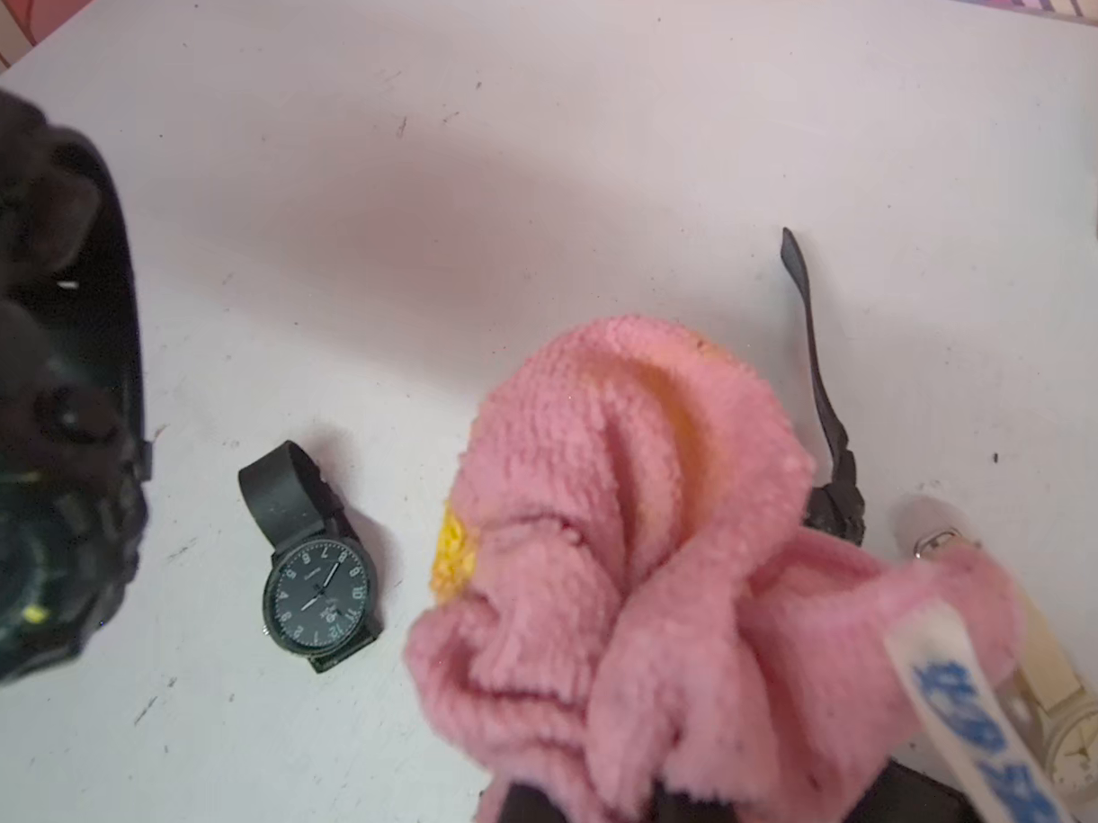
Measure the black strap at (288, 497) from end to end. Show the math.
Actual size ≈ 3.5 cm
Opposite edges: (263, 456), (312, 535)
Size in the image = √((312 - 263)² + (535 - 456)²) = 93 px
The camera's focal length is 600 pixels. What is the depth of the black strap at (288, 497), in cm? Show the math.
Depth = focal length · actual size / size in the image = 600 · 3.5 / 93 = 22.6 cm
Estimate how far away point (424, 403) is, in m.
0.27
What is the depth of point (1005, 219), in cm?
29.8
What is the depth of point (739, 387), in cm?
9.9
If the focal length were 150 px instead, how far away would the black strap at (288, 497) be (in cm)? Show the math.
Depth = focal length · actual size / size in the image = 150 · 3.5 / 93 = 5.6 cm
